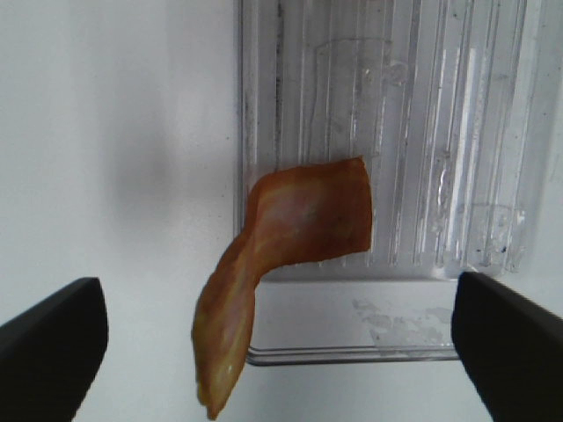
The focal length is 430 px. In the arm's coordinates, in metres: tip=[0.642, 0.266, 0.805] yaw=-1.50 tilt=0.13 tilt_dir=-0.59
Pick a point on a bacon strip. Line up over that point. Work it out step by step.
Bacon strip: pixel (289, 229)
Where the gripper would land: (265, 232)
Offset right in the image ≈ 0.011 m
Offset up in the image ≈ -0.001 m
Image right, in the arm's axes = (cos(yaw), sin(yaw)) = (cos(-1.50), sin(-1.50)) = (0.071, -0.997)
Image up, in the arm's axes = (-sin(yaw), cos(yaw)) = (0.997, 0.071)
Move = offset right * image right + offset up * image up = 0.011 * (0.071, -0.997) + (-0.001) * (0.997, 0.071) = (0.000, -0.011) m
New position = tip + move = (0.642, 0.266) + (0.000, -0.011) = (0.642, 0.255) m
Distance to move = sqrt(0.000^2 + (-0.011)^2) = 0.011 m
Lined up already (within 0.02 m)? 0.011 < 0.02, so yes
